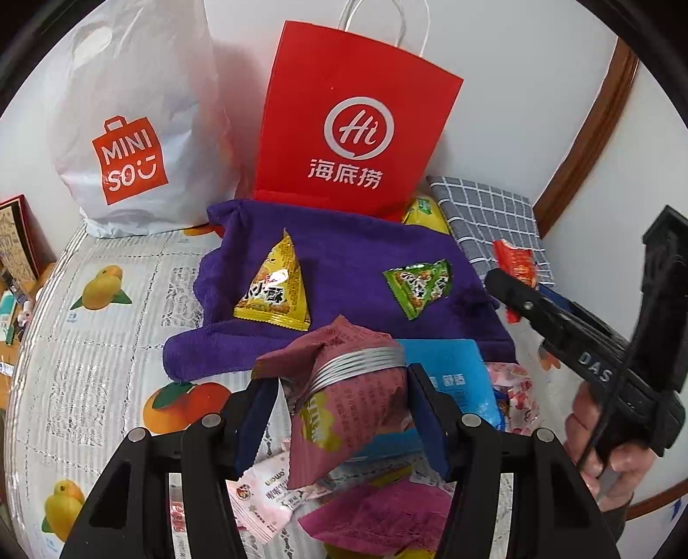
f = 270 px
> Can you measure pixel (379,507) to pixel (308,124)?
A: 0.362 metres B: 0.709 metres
A
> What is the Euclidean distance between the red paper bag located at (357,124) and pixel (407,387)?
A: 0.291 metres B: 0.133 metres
A
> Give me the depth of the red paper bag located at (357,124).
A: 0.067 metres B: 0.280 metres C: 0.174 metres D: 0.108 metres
B
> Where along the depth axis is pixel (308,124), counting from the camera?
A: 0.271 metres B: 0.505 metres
A
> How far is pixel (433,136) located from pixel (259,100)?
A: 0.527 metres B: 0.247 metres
B
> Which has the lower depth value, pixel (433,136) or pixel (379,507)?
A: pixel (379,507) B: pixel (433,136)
A
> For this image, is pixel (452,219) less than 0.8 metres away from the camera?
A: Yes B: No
A
